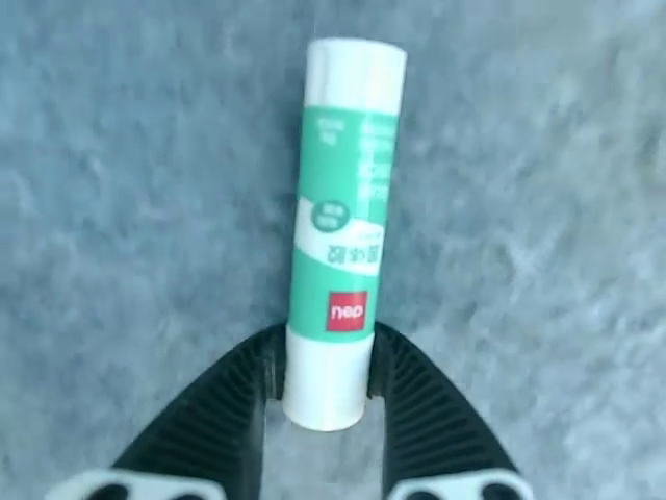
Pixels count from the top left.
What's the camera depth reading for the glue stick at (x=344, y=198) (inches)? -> Around 3.9 inches
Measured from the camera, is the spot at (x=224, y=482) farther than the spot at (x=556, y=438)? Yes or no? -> No
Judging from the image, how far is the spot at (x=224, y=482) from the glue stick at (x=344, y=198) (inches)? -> Around 2.3 inches
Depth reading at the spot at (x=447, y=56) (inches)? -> Around 4.0 inches
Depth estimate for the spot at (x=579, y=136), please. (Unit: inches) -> Around 4.2 inches
